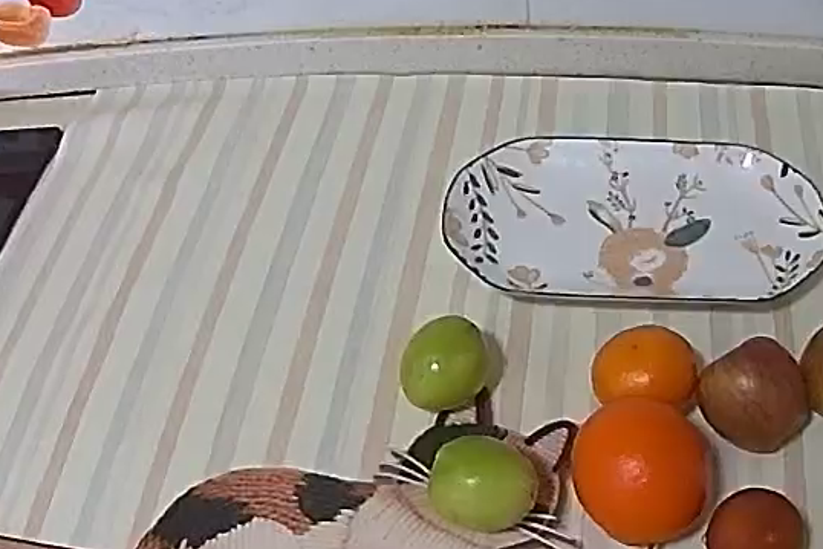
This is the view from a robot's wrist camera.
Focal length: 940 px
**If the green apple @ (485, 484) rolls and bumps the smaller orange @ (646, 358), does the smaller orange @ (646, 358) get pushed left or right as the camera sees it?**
right

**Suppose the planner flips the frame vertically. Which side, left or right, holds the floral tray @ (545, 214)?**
right

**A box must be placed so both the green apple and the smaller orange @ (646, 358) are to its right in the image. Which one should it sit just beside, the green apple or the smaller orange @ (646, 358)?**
the green apple

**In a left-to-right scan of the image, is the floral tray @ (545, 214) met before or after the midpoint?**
after

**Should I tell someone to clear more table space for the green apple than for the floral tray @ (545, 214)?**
no

